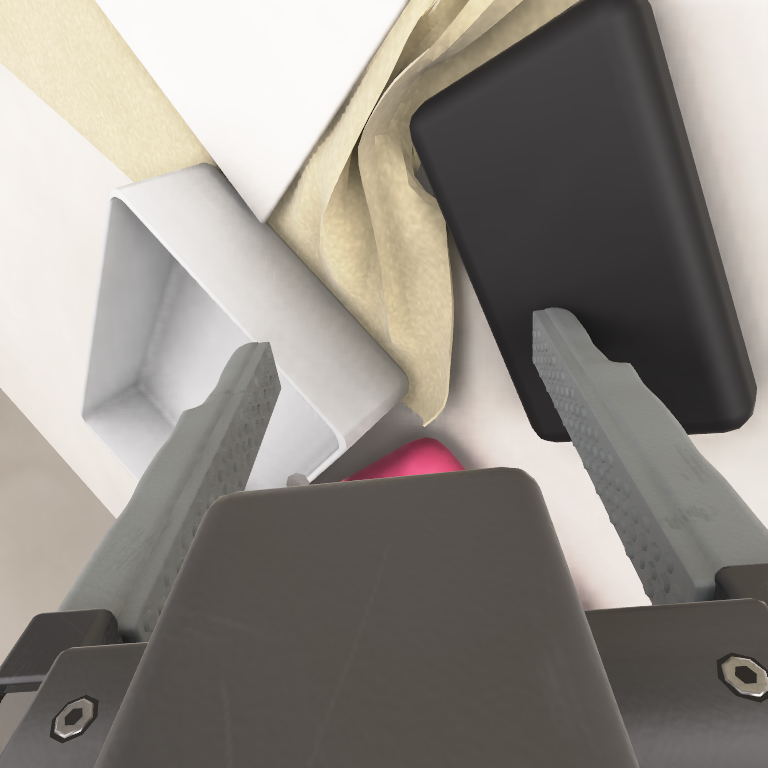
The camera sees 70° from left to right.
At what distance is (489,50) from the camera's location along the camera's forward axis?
0.522 feet

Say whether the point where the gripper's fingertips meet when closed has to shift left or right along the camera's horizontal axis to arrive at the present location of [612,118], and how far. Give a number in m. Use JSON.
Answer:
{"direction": "right", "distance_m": 0.049}

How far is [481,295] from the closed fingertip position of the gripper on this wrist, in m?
0.033

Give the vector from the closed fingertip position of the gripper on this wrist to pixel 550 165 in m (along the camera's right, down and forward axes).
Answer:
(0.038, -0.047, -0.025)

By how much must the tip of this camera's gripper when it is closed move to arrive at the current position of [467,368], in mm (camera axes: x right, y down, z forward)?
(29, 4, 57)

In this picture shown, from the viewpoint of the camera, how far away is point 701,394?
0.151 metres

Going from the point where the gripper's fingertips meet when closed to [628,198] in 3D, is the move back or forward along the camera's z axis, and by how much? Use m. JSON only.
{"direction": "back", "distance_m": 0.031}

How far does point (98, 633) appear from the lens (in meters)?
0.077

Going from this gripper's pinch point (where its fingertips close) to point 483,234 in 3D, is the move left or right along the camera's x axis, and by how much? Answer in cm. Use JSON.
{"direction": "right", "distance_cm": 2.4}

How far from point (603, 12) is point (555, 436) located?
120mm

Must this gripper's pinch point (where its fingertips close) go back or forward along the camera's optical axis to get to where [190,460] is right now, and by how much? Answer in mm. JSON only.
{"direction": "back", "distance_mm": 54}

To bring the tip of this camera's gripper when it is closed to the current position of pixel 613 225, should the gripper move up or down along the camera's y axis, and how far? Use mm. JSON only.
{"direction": "up", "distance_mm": 31}

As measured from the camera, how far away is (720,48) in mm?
131

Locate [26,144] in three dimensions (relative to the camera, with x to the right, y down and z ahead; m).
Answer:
(-0.219, -0.146, 0.335)

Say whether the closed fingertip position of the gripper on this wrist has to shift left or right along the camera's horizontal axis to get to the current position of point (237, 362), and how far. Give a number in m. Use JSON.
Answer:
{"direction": "left", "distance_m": 0.047}

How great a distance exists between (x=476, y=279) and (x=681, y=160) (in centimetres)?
6.3

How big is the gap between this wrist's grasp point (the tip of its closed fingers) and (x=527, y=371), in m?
0.044

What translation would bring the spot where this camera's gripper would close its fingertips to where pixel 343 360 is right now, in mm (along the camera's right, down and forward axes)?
(-22, 0, 59)

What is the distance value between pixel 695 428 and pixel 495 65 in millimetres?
114

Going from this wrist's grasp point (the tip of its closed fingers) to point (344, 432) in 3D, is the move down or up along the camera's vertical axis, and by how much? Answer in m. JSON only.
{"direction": "down", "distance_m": 0.029}
